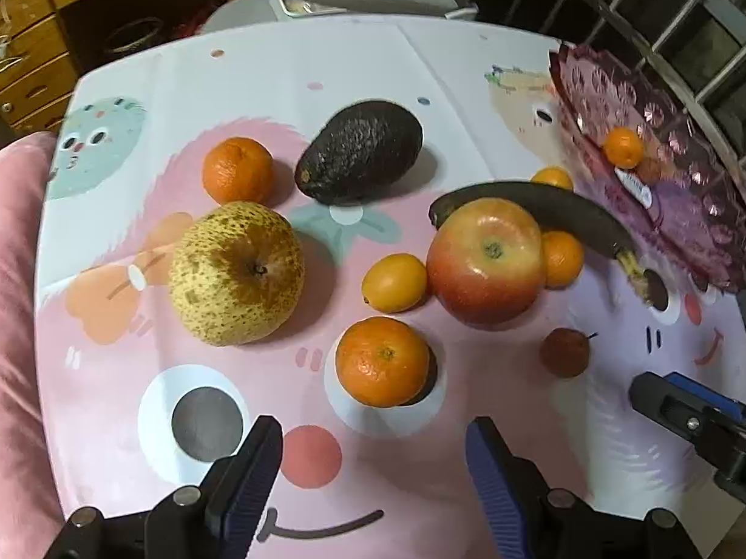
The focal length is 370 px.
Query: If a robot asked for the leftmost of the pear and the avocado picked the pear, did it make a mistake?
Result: no
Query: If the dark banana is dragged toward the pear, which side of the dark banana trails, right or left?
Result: right
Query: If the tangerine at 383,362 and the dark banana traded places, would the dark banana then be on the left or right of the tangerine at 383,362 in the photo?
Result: left
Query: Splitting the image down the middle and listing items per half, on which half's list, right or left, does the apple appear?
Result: right
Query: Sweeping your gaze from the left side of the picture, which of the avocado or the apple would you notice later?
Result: the apple
